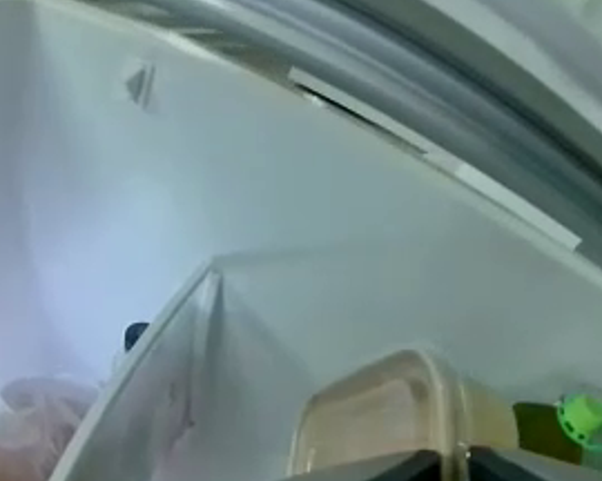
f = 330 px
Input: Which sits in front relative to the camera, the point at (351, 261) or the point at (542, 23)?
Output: point at (542, 23)
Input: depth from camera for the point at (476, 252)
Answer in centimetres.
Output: 21.9
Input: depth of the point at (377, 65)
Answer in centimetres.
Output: 18.5
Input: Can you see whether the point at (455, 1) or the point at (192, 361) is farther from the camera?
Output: point at (192, 361)
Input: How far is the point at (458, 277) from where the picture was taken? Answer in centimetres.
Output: 23.2
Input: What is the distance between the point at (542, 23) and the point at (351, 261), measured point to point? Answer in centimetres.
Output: 20.7
